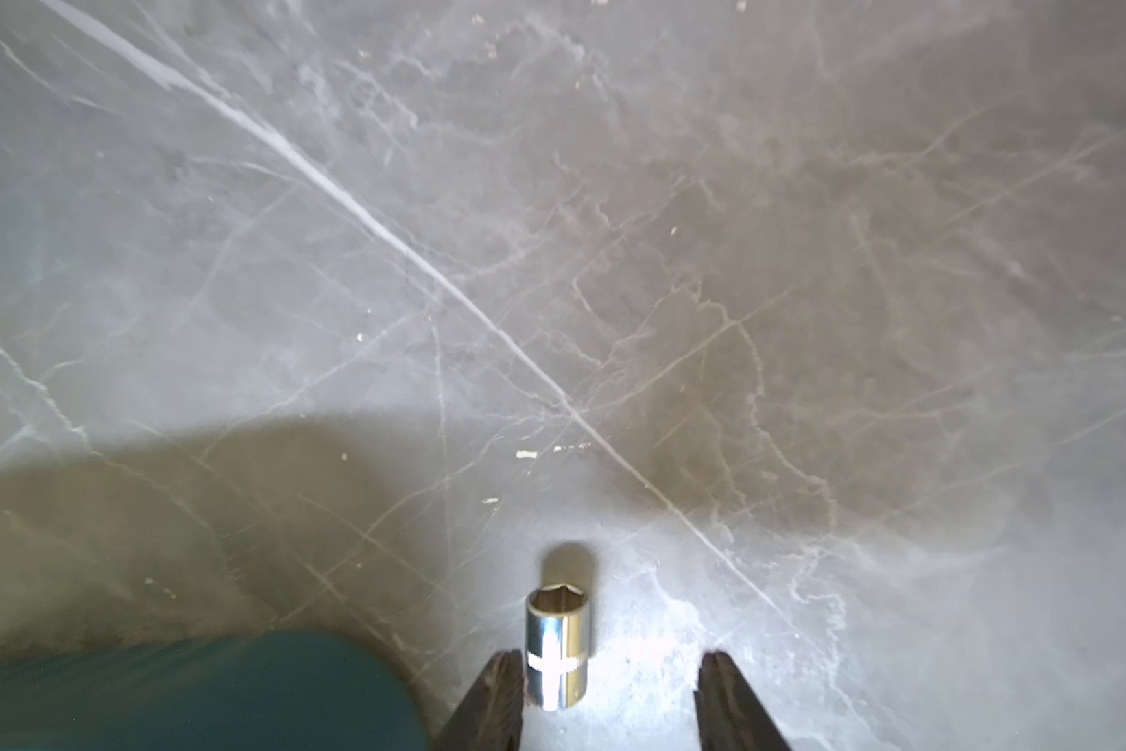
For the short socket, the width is 19 millimeters.
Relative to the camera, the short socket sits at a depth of 130 millimeters.
